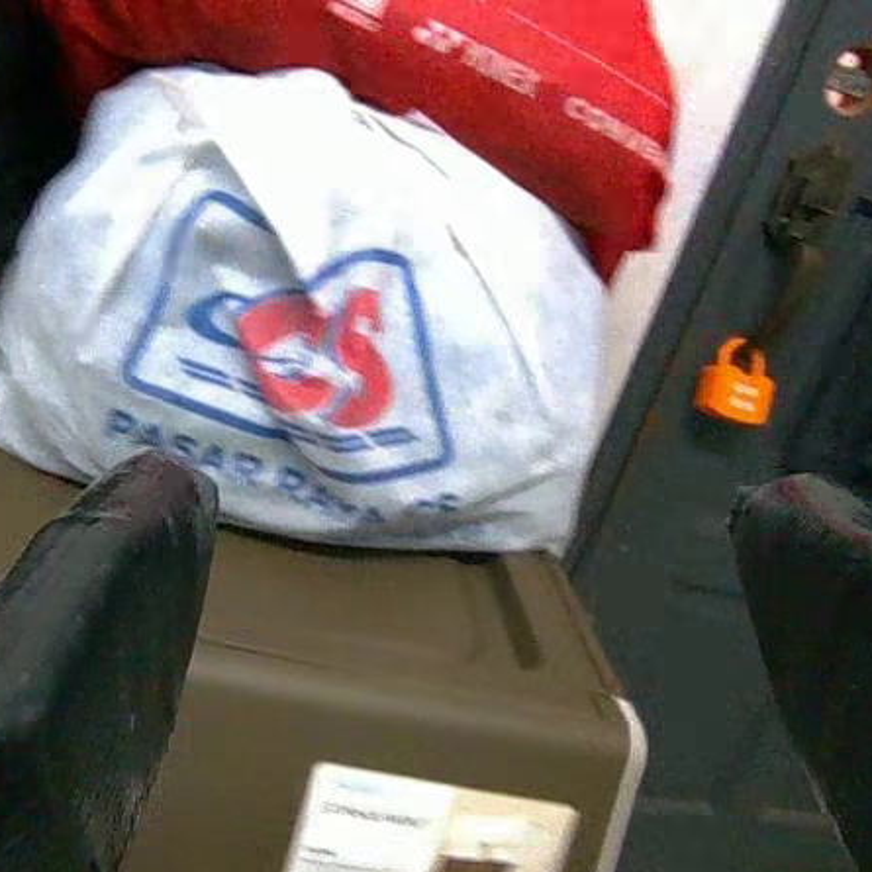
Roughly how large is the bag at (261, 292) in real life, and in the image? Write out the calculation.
True size ≈ 29.0 cm
Opposite edges: (27, 228), (596, 385)
Size in the image = √((596 - 27)² + (385 - 228)²) = 590 px
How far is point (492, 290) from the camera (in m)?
0.392
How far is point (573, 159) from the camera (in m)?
0.427
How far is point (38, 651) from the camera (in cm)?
6.0
